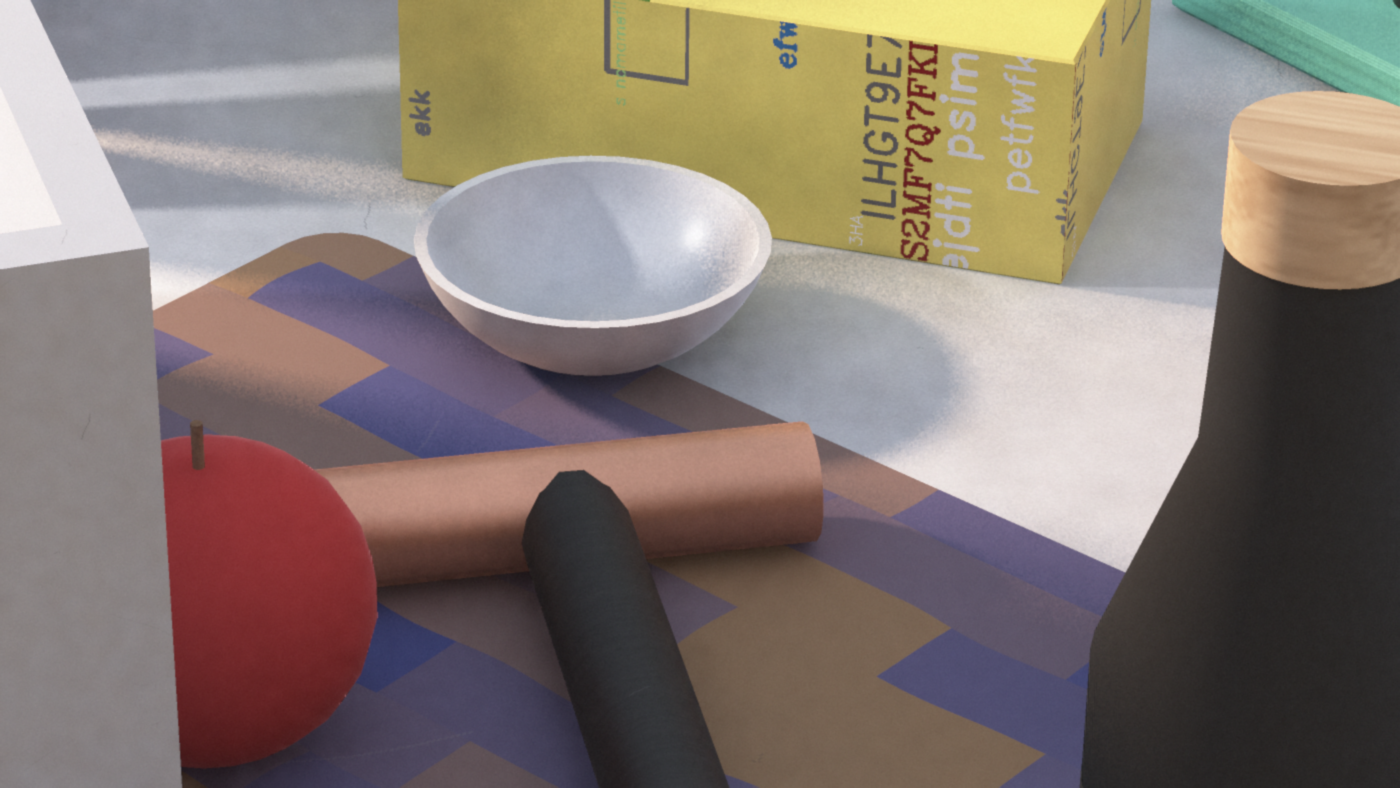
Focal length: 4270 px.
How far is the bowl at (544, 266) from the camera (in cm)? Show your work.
True size: about 8.1 cm
Endpoints: (421, 266), (763, 266)
Size in the image = 763 - 421 = 342 px
Depth = focal length * true size / size in the image = 4270 * 8.1 / 342 = 101.1 cm
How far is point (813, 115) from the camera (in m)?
1.057
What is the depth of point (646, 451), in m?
0.937
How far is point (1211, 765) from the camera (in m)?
0.649
